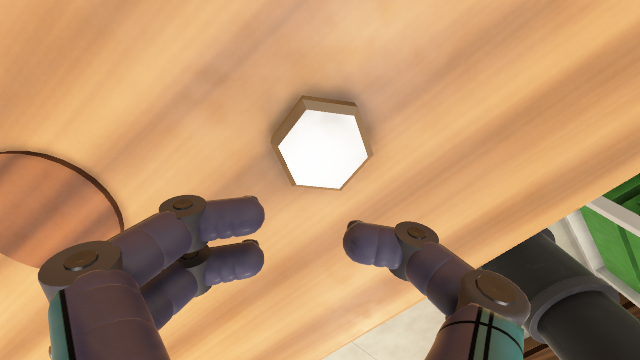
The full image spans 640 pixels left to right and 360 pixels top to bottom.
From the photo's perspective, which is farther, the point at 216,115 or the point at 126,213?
the point at 126,213

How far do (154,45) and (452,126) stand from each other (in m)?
0.148

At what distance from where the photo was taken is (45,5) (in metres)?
0.115

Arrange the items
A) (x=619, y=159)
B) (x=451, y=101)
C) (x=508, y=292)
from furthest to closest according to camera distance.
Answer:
(x=619, y=159) > (x=451, y=101) > (x=508, y=292)

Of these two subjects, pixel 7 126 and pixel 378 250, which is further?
pixel 7 126

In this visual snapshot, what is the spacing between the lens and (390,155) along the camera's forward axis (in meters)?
0.156

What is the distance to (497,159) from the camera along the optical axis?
16.3cm

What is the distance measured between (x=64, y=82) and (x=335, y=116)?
122 millimetres

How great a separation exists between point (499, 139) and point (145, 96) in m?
0.183

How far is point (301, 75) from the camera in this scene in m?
0.134

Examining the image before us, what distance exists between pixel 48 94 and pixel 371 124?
0.151 m

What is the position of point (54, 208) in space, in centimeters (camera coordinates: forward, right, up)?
(14.9, -13.8, -1.5)

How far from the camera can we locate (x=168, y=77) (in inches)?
5.12

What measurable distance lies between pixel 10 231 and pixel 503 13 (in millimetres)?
270

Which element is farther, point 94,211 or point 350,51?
point 94,211

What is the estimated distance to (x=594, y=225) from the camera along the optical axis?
1197 mm

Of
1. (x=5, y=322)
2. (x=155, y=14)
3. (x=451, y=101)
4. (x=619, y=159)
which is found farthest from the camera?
(x=5, y=322)

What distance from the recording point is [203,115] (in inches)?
5.47

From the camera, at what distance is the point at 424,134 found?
0.500 feet

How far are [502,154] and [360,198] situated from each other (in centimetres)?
8.4

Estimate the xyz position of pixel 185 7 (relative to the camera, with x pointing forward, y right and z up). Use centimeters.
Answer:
(11.9, -5.6, 7.2)

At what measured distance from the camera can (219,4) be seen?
0.390 ft

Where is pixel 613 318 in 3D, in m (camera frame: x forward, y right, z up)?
(0.365, 0.376, -0.177)
